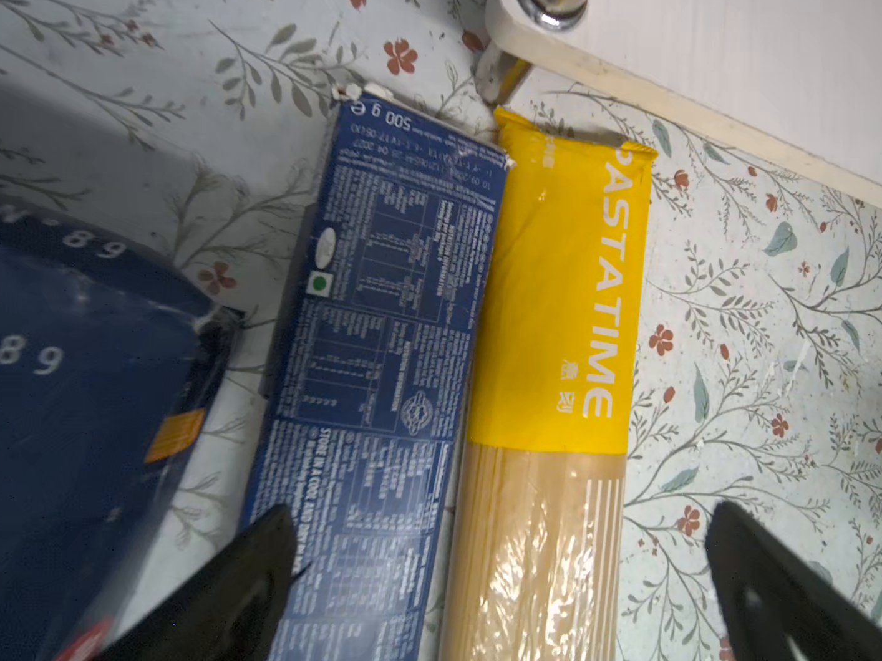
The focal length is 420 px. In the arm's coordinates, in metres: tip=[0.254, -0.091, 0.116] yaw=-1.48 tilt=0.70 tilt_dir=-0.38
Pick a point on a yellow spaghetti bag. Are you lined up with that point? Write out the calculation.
Yellow spaghetti bag: pixel (531, 589)
Where the gripper would land, going straight down: (436, 455)
Gap right in the picture ≈ 0.044 m
Gap up in the picture ≈ -0.056 m
Picture right, in the arm's axes = (cos(yaw), sin(yaw)) = (cos(-1.48), sin(-1.48)) = (0.091, -0.996)
Picture up, in the arm's axes = (-sin(yaw), cos(yaw)) = (0.996, 0.091)
Move = gap right × picture right + gap up × picture up = 0.044 × (0.091, -0.996) + (-0.056) × (0.996, 0.091) = (-0.052, -0.049) m
Goal = tip + move = (0.254, -0.091) + (-0.052, -0.049) = (0.202, -0.140) m
Length of the move = √((-0.052)² + (-0.049)²) = 0.071 m
Lined up (within 0.02 m)? 0.071 ≥ 0.02, so no
